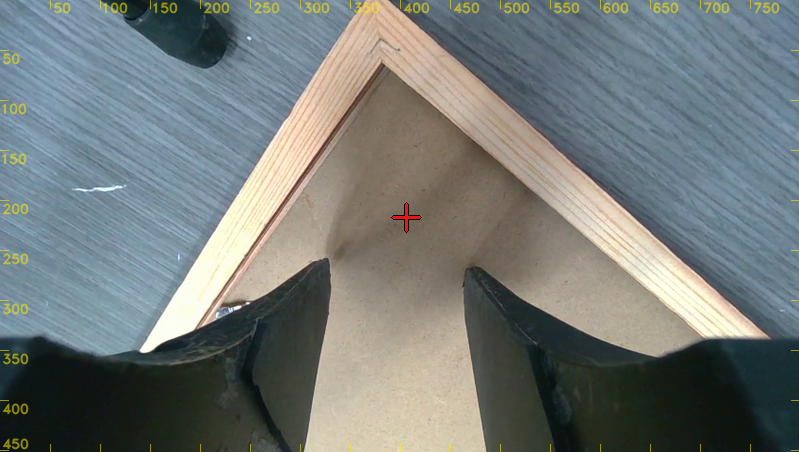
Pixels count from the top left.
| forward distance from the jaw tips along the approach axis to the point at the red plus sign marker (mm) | 19 |
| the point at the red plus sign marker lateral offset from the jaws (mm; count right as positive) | +5 |
